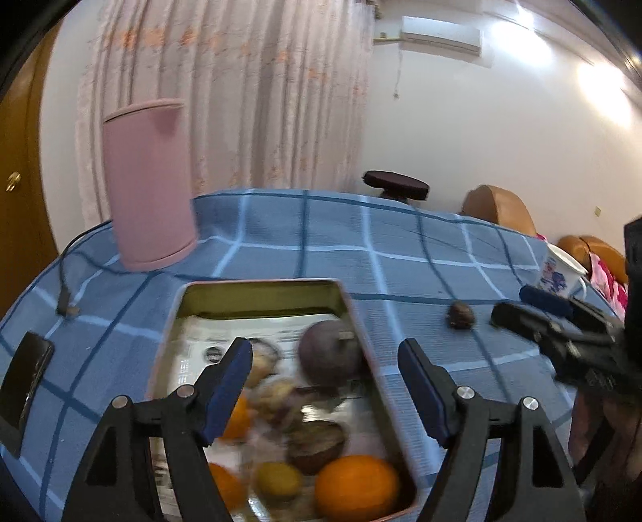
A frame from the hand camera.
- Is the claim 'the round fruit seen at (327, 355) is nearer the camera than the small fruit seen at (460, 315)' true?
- Yes.
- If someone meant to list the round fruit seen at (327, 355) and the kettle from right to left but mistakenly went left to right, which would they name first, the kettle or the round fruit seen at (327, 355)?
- The kettle.
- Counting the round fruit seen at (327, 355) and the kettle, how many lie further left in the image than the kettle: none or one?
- None.
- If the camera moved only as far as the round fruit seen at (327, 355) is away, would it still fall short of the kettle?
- Yes.
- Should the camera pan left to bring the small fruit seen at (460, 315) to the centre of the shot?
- No.
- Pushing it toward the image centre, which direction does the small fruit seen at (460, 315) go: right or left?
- Left.
